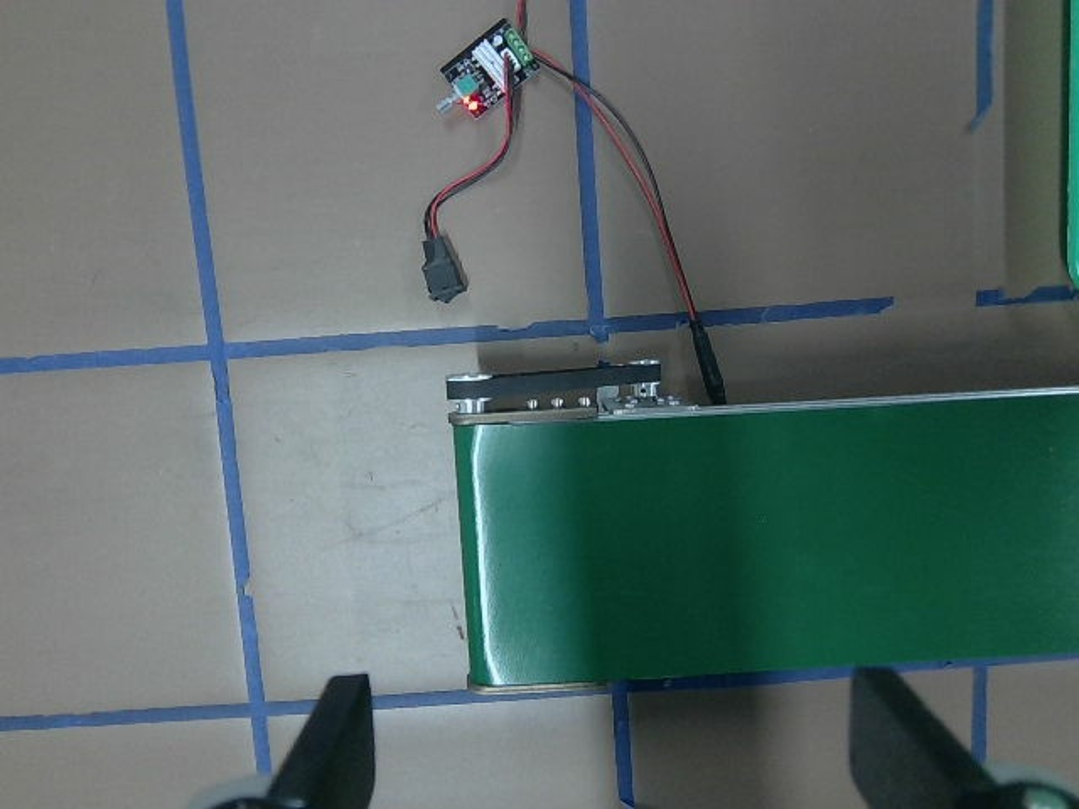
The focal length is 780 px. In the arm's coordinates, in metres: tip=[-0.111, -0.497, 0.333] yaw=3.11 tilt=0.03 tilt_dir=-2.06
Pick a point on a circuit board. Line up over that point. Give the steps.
Circuit board: pixel (474, 71)
Going straight down, the gripper lands at: (563, 472)
Gap right in the picture ≈ -0.046 m
Gap up in the picture ≈ 0.234 m
Picture right, in the arm's axes = (cos(yaw), sin(yaw)) = (cos(3.11), sin(3.11)) = (-1.000, 0.032)
Picture up, in the arm's axes = (-sin(yaw), cos(yaw)) = (-0.032, -1.000)
Move = gap right · picture right + gap up · picture up = -0.046 · (-1.000, 0.032) + 0.234 · (-0.032, -1.000) = (0.039, -0.235) m
New position = tip + move = (-0.111, -0.497) + (0.039, -0.235) = (-0.072, -0.732) m
Length of the move = √(0.039² + (-0.235)²) = 0.238 m
Already lined up (within 0.02 m)? 0.238 ≥ 0.02, so no
